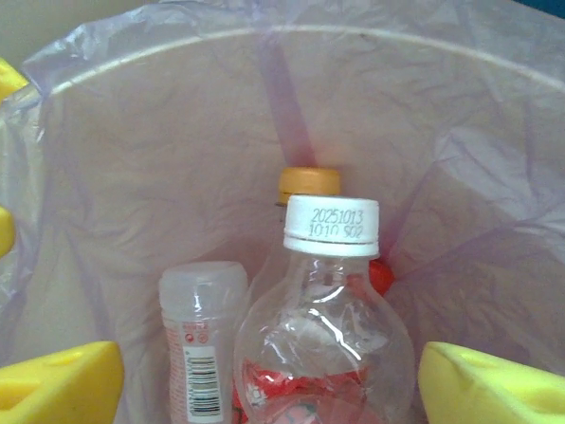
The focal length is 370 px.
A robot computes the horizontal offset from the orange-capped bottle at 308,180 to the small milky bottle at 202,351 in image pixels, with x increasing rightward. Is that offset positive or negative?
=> Negative.
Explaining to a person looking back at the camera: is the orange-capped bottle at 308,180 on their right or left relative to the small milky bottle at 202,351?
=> Left.
